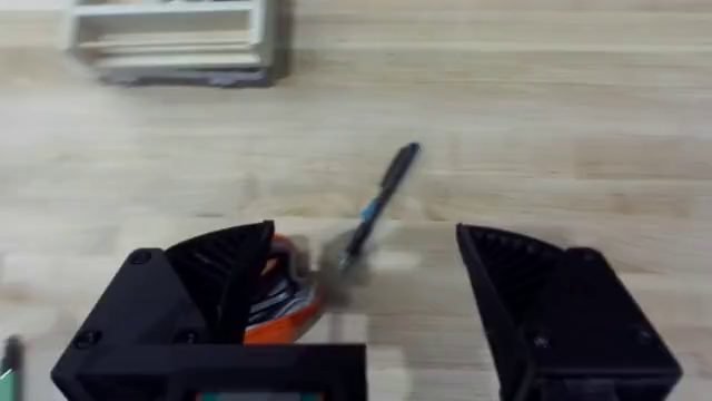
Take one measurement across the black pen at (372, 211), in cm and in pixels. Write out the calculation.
Real size ≈ 14.7 cm
Edges: (339, 270), (413, 142)
Size in pixels = √((413 - 339)² + (270 - 142)²) = 148 px
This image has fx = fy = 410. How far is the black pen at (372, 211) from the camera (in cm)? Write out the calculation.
Distance from the camera = focal length · real size / size in pixels = 410 · 14.7 / 148 = 40.7 cm
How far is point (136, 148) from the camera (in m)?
0.43
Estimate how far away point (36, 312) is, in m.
0.40
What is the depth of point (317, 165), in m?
0.42
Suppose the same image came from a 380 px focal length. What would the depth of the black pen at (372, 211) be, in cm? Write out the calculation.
Distance from the camera = focal length · real size / size in pixels = 380 · 14.7 / 148 = 37.7 cm
